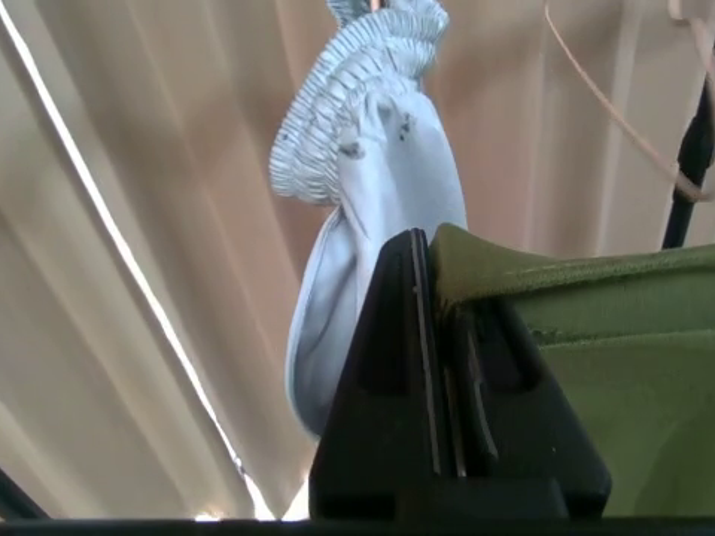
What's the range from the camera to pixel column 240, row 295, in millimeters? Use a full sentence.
Pixel column 240, row 295 is at a depth of 729mm.
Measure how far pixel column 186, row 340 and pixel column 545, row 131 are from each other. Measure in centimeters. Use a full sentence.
As the crow flies, pixel column 186, row 340 to pixel column 545, row 131 is 64cm.
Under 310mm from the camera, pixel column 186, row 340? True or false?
false
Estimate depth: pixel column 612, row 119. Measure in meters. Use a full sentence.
Pixel column 612, row 119 has a depth from the camera of 0.76m.
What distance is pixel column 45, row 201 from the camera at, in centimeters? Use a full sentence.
The depth of pixel column 45, row 201 is 59cm.
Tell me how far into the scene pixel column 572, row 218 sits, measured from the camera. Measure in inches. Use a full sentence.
The depth of pixel column 572, row 218 is 33in.
